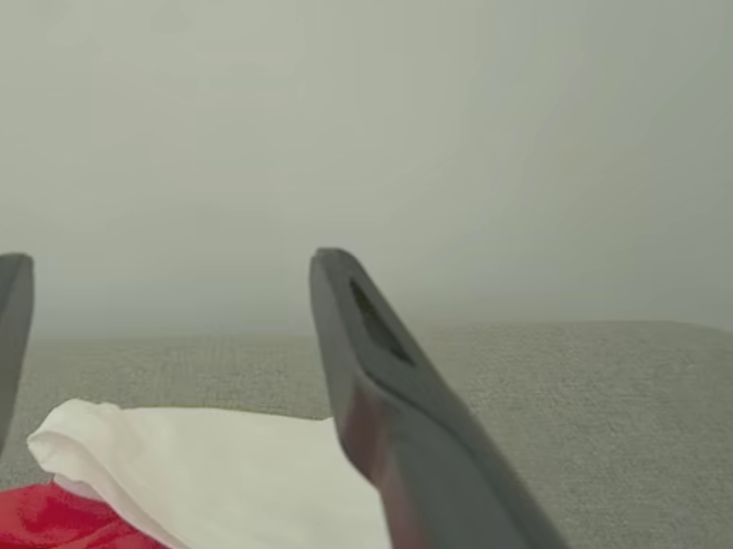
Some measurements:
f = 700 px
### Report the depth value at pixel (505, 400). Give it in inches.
13.3

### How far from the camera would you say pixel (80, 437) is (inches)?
8.2

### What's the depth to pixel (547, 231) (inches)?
21.4

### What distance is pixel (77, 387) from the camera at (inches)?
12.6

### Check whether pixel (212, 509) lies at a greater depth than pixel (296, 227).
no

